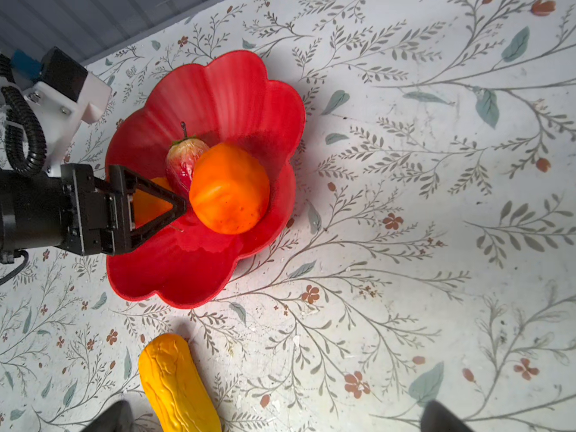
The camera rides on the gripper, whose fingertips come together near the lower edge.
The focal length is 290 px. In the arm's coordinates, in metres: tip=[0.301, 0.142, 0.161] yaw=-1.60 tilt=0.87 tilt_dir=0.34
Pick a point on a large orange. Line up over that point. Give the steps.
Large orange: at (230, 182)
Spot straight below the gripper: (352, 381)
Offset right in the picture ≈ -0.072 m
Offset up in the picture ≈ 0.145 m
Picture right, in the arm's axes = (cos(yaw), sin(yaw)) = (cos(-1.60), sin(-1.60)) = (-0.029, -1.000)
Picture up, in the arm's axes = (-sin(yaw), cos(yaw)) = (1.000, -0.029)
Move = offset right × picture right + offset up × picture up = -0.072 × (-0.029, -1.000) + 0.145 × (1.000, -0.029) = (0.147, 0.068) m
Goal = tip + move = (0.301, 0.142) + (0.147, 0.068) = (0.448, 0.210) m
Distance to move = √(0.147² + 0.068²) = 0.162 m
Lined up before moving (within 0.02 m)? 0.162 ≥ 0.02, so no
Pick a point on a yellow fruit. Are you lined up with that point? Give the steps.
Yellow fruit: at (170, 380)
Spot straight below the gripper: (352, 381)
Offset right in the picture ≈ -0.145 m
Offset up in the picture ≈ 0.002 m
Picture right, in the arm's axes = (cos(yaw), sin(yaw)) = (cos(-1.60), sin(-1.60)) = (-0.029, -1.000)
Picture up, in the arm's axes = (-sin(yaw), cos(yaw)) = (1.000, -0.029)
Move = offset right × picture right + offset up × picture up = -0.145 × (-0.029, -1.000) + 0.002 × (1.000, -0.029) = (0.006, 0.145) m
Goal = tip + move = (0.301, 0.142) + (0.006, 0.145) = (0.307, 0.287) m
Distance to move = √(0.006² + 0.145²) = 0.145 m
Lined up (within 0.02 m)? 0.145 ≥ 0.02, so no
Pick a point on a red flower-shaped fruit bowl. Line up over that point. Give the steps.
Red flower-shaped fruit bowl: at (233, 106)
Spot straight below the gripper: (352, 381)
Offset right in the picture ≈ -0.099 m
Offset up in the picture ≈ 0.262 m
Picture right, in the arm's axes = (cos(yaw), sin(yaw)) = (cos(-1.60), sin(-1.60)) = (-0.029, -1.000)
Picture up, in the arm's axes = (-sin(yaw), cos(yaw)) = (1.000, -0.029)
Move = offset right × picture right + offset up × picture up = -0.099 × (-0.029, -1.000) + 0.262 × (1.000, -0.029) = (0.265, 0.091) m
Goal = tip + move = (0.301, 0.142) + (0.265, 0.091) = (0.566, 0.233) m
Distance to move = √(0.265² + 0.091²) = 0.280 m
Lined up before moving (within 0.02 m)? 0.280 ≥ 0.02, so no
